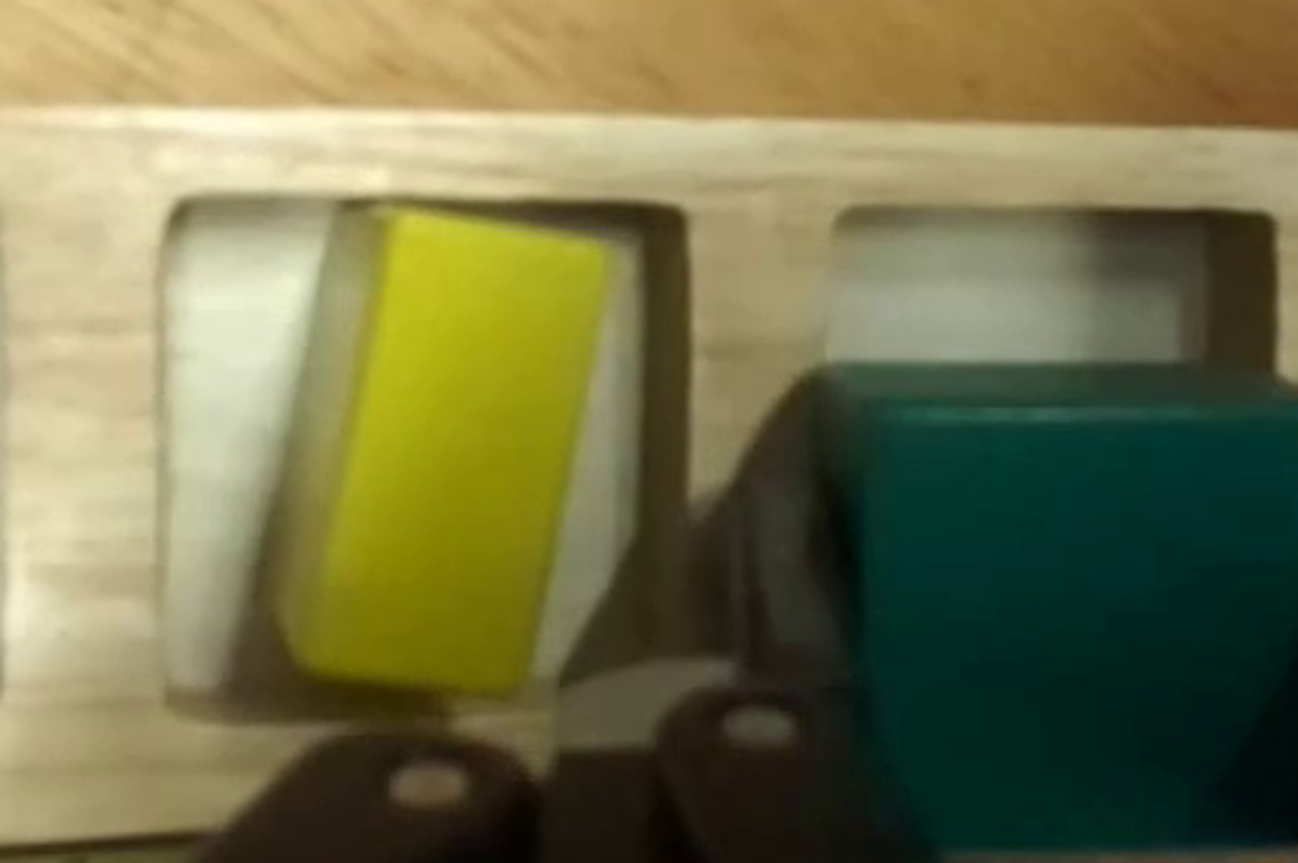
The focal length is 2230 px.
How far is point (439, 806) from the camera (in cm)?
11.7
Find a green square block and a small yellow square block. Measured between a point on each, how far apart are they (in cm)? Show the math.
Green square block: pixel (1095, 508), depth ≈ 15.1 cm
Small yellow square block: pixel (460, 296), depth ≈ 14.8 cm
Gap in the image plane ≈ 4.5 cm
Depth gap = 15.1 − 14.8 = 0.3 cm
Straight-line distance = √(gap in the image plane² + depth gap²) = √(4.5² + 0.3²) = 4.5 cm
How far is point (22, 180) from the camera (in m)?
0.16
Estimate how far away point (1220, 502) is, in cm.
15.1
